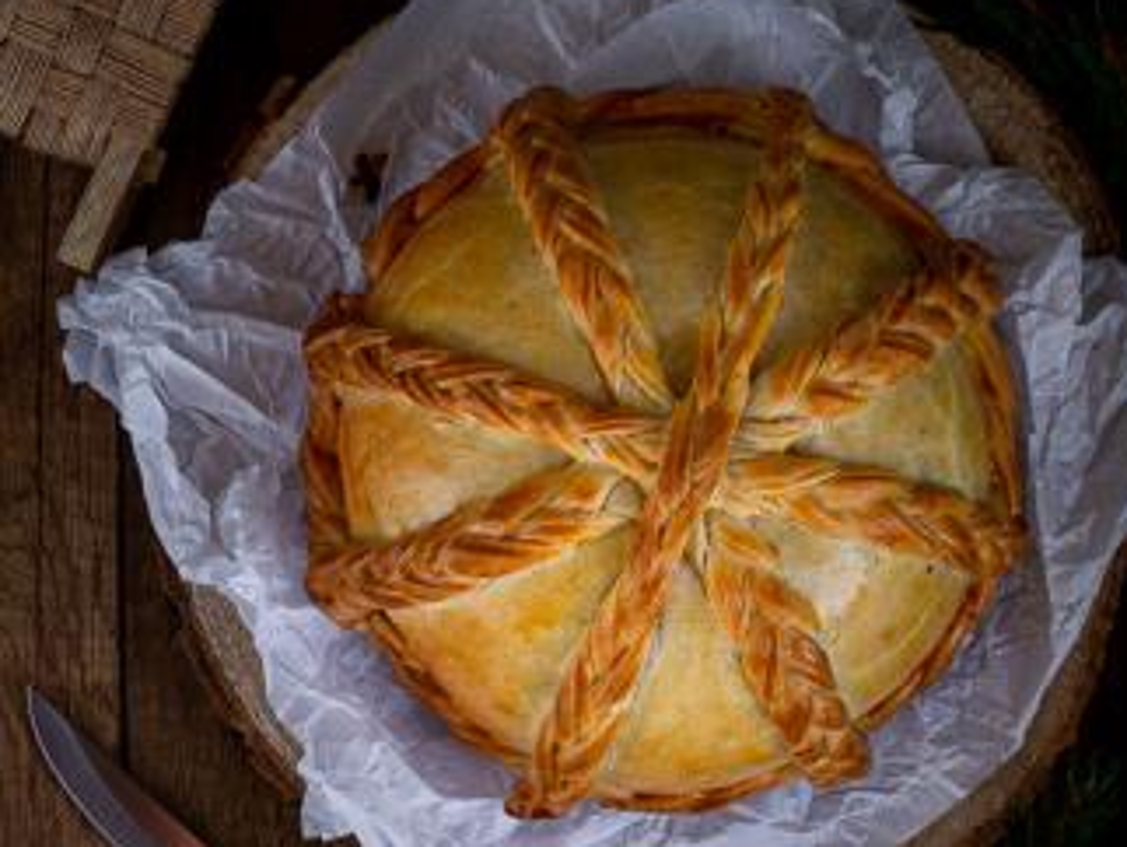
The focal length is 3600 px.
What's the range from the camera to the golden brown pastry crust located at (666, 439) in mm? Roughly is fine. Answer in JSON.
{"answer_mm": 953}
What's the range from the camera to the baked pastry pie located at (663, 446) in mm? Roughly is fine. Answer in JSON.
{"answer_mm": 954}
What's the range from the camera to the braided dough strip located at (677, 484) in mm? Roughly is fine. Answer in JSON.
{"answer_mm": 949}
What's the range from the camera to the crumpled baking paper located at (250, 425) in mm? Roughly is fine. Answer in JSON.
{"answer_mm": 1068}
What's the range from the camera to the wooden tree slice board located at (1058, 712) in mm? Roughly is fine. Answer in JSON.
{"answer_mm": 1062}
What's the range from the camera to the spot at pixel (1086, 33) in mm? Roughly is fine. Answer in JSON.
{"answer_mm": 1028}
